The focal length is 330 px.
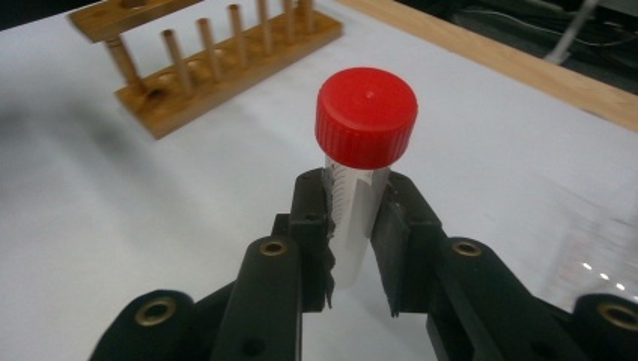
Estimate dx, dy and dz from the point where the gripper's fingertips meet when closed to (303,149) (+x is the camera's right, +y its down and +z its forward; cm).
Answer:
(-2.1, -3.2, 16.0)

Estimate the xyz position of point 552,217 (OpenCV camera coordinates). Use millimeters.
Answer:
(168, 27, 233)

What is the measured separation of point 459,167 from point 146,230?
23.8 centimetres

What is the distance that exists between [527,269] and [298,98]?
22.9 centimetres

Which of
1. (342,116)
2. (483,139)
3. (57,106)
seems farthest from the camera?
(57,106)

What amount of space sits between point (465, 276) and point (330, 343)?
144mm

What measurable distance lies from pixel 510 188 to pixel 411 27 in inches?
11.10

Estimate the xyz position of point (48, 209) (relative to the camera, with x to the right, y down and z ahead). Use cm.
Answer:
(-19.4, 2.1, 23.3)

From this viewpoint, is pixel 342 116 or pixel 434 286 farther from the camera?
pixel 434 286

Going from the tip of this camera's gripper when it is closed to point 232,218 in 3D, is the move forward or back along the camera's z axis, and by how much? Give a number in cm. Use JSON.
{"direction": "forward", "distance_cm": 11.9}

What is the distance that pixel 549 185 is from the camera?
0.249m

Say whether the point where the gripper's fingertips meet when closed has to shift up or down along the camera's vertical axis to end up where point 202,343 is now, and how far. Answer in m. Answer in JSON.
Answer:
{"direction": "down", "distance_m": 0.023}

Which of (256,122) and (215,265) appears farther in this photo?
(256,122)

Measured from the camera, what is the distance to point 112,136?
0.280 m

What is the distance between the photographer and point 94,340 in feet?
0.595

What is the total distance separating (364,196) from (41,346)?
0.702ft

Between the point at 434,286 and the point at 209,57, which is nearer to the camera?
the point at 434,286

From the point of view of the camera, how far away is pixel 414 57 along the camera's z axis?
0.355 metres

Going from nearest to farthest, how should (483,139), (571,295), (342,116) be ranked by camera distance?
1. (342,116)
2. (571,295)
3. (483,139)

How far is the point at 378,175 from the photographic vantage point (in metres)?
0.066

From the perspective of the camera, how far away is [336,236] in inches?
3.44

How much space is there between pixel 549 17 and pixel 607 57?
0.382 meters

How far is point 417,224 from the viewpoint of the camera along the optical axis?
0.071m

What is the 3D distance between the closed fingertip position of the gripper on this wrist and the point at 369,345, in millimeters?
112

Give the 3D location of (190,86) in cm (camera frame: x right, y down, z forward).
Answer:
(-11.1, -8.1, 28.2)

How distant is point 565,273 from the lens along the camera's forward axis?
8.12 inches

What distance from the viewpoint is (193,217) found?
9.13 inches
